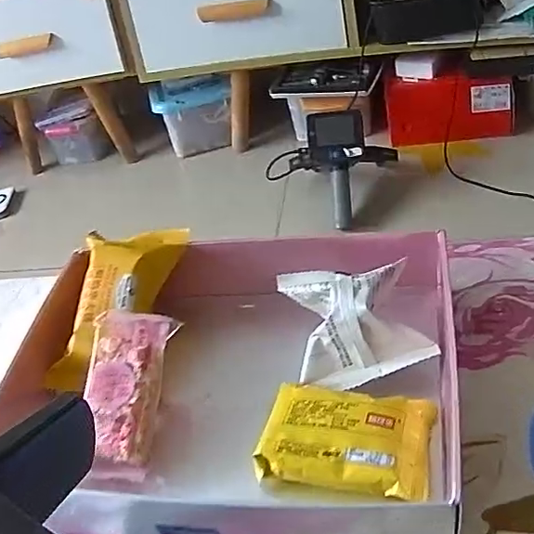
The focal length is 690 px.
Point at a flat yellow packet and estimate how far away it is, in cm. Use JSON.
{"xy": [344, 443], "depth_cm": 32.6}
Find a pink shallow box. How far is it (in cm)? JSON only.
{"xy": [446, 327], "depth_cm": 35.4}
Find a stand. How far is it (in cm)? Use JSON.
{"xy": [339, 150], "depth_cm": 102.9}
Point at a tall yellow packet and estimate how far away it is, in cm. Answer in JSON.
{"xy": [116, 313], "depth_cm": 39.2}
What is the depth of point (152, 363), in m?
0.371
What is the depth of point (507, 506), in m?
0.308
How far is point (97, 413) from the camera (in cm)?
35.1
